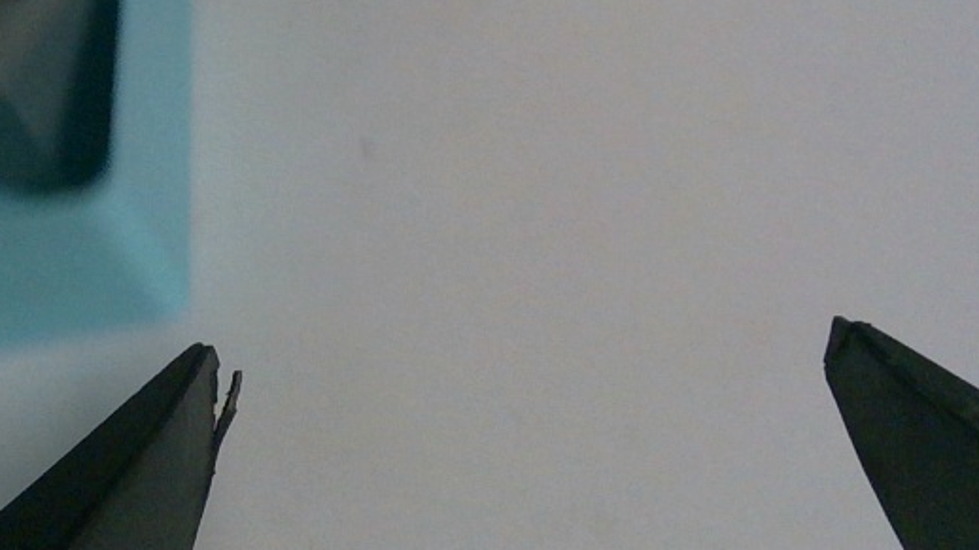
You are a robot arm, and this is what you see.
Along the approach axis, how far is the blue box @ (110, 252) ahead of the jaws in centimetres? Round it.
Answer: 16 cm.
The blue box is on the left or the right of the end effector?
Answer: Left.
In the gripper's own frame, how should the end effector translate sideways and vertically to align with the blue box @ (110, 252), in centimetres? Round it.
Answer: Left: 13 cm and down: 10 cm.
